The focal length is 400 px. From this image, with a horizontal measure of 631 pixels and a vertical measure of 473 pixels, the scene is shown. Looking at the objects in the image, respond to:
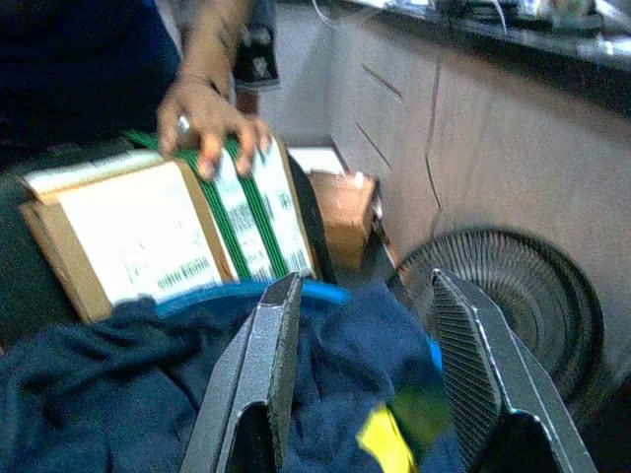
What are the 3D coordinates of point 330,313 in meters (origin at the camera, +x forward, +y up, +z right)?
(0.294, -0.058, 0.008)

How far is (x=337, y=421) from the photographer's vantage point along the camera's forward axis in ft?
0.761

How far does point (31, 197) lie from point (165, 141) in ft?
0.381

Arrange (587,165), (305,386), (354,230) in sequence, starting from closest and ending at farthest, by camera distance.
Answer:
(305,386) < (587,165) < (354,230)

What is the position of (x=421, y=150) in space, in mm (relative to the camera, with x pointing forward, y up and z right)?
(1032, 217, 260)

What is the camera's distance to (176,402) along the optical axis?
25.4cm

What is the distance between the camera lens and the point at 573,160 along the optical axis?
1.977 feet

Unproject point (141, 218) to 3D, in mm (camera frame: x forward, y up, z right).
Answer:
(337, 14, -151)

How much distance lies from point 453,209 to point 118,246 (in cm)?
74.7

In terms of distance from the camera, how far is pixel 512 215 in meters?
0.732

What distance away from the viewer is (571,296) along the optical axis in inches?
22.40

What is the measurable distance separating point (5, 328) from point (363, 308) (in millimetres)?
316

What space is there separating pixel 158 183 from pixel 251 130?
0.104 metres

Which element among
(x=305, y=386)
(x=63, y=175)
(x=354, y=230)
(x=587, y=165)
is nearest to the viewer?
(x=305, y=386)

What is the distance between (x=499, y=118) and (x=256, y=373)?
2.631 ft

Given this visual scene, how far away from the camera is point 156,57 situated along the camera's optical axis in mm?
551

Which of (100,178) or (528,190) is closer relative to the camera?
(100,178)

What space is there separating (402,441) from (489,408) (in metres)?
0.229

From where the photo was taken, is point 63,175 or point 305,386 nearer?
point 305,386

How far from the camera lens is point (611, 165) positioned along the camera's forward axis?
54.4cm

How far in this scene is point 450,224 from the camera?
0.922 metres

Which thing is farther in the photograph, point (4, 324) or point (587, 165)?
point (587, 165)

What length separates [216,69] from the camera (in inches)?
17.37
